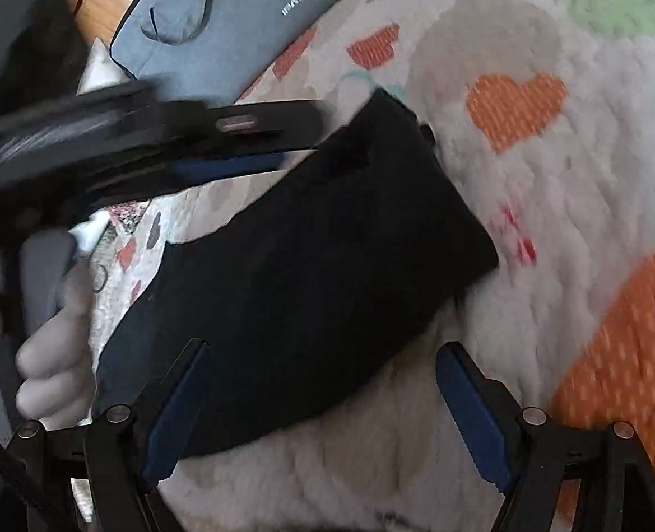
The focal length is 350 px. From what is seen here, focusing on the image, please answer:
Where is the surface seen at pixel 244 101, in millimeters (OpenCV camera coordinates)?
(-121, -238, 448)

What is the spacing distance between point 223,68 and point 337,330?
1.568 ft

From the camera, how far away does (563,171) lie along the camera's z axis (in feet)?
0.327

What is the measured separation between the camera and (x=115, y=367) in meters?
0.379

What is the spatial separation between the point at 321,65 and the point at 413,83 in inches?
5.76

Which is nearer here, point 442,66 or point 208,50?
point 442,66

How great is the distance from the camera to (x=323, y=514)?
122 millimetres

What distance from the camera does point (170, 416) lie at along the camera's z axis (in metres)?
0.075

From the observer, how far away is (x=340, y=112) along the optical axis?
23.4 centimetres

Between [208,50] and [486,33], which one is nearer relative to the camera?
[486,33]

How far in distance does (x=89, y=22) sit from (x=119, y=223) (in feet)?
1.686

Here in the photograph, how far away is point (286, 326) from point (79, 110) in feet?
0.429

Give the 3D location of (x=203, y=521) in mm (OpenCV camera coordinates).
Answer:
(-82, 173, 174)

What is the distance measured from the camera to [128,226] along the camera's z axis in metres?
0.692

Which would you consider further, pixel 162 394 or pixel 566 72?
pixel 566 72

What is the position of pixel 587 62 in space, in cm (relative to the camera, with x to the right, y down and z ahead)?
(11.6, -8.8, 9.9)

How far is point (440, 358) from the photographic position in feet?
0.335

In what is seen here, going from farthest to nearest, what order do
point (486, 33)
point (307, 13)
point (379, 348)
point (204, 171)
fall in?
point (307, 13), point (486, 33), point (379, 348), point (204, 171)

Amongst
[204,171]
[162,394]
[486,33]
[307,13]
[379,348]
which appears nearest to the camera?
[162,394]

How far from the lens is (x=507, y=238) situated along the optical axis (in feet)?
0.361

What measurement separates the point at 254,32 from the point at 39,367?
19.07 inches

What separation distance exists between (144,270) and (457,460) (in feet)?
1.959

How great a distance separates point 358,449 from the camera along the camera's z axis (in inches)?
4.83
